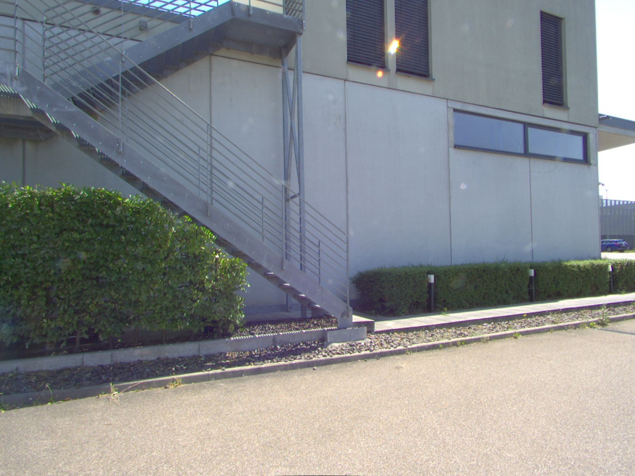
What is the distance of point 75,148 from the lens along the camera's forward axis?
6.48 metres

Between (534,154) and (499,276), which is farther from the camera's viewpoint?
(534,154)

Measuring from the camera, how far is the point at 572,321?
7306 millimetres

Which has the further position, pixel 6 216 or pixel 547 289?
pixel 547 289

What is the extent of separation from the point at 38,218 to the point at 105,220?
0.64 meters

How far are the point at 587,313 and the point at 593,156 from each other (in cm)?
637

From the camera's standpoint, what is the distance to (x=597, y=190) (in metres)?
11.9

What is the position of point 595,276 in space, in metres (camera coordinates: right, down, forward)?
(6.99, 0.93, 9.79)

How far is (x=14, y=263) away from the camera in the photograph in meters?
4.15

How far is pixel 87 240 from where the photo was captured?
14.5 ft

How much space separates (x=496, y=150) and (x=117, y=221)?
943cm

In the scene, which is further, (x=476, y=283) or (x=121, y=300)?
(x=476, y=283)

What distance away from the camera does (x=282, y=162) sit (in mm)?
7920

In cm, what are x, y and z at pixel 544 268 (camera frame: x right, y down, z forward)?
(527, 69, 902)

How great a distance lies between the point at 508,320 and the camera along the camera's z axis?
283 inches

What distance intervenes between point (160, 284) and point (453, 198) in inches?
288

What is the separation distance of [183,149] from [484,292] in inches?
257

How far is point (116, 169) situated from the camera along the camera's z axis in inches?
219

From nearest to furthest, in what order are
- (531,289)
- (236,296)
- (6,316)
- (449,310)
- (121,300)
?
(6,316) → (121,300) → (236,296) → (449,310) → (531,289)

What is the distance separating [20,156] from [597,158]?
14.6m

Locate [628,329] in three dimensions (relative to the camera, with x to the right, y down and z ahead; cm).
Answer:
(563, 159, 701)

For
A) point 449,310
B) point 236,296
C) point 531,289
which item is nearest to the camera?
point 236,296

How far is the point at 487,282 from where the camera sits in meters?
8.35
